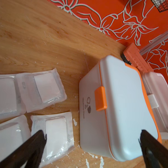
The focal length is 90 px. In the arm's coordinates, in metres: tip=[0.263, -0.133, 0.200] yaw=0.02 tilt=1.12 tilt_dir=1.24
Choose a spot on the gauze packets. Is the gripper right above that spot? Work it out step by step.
Gauze packets: at (50, 85)
Where the gripper would land: (48, 139)
Error right in the picture ≈ -0.026 m (measured parallel to the ground, though from here the point appears right of the landing spot)
Error up in the picture ≈ 0.124 m
Picture right, in the arm's axes = (cos(yaw), sin(yaw)) = (cos(0.02), sin(0.02)) = (1.000, 0.020)
Picture up, in the arm's axes = (-sin(yaw), cos(yaw)) = (-0.020, 1.000)
Move = error right × picture right + error up × picture up = -0.026 × (1.000, 0.020) + 0.124 × (-0.020, 1.000) = (-0.028, 0.123) m
New position = tip + move = (0.263, -0.133) + (-0.028, 0.123) = (0.235, -0.010) m
Length of the move = √((-0.028)² + 0.123²) = 0.126 m
Lined up (within 0.02 m)? 0.126 ≥ 0.02, so no
